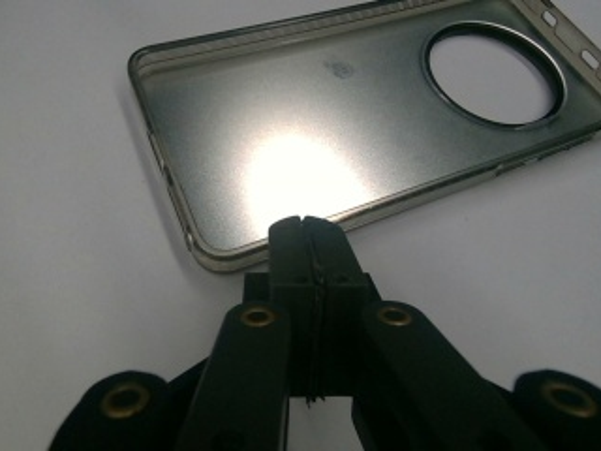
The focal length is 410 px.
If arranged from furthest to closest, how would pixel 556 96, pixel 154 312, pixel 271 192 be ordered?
pixel 556 96, pixel 271 192, pixel 154 312

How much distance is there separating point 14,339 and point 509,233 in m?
0.143

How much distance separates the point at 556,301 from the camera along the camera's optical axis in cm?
12.7

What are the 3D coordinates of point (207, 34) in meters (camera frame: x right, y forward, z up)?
(-0.033, 0.143, 0.068)

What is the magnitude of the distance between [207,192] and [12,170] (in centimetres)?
5.6

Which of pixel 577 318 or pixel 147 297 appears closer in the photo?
pixel 147 297

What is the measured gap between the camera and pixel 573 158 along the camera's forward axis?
154 millimetres

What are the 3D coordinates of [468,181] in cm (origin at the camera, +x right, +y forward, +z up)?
(5.4, 13.7, 1.4)

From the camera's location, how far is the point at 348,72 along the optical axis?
153 mm

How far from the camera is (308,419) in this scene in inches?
3.83

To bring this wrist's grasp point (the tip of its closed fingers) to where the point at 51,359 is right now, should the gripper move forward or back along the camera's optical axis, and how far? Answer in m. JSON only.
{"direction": "back", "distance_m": 0.021}

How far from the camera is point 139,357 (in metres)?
0.096

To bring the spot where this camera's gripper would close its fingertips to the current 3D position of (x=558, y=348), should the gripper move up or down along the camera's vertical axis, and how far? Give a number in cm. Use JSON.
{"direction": "down", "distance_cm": 2.8}

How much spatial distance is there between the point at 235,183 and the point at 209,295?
0.036 metres

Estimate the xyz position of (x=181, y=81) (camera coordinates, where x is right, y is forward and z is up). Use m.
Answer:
(-0.041, 0.136, 0.049)

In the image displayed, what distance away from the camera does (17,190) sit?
10.8 centimetres

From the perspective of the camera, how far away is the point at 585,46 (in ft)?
0.576

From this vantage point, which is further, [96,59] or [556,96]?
[556,96]

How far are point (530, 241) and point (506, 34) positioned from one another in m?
0.095

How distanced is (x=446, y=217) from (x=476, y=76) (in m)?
0.069

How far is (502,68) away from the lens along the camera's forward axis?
0.170 m

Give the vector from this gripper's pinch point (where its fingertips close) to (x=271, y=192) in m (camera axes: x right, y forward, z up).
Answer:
(-0.008, 0.011, 0.016)

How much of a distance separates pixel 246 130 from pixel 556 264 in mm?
105

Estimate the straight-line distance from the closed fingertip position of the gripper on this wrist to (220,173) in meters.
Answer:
0.034

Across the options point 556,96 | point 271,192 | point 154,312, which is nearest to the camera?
point 154,312

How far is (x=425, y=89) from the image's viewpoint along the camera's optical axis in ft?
0.512

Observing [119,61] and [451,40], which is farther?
[451,40]
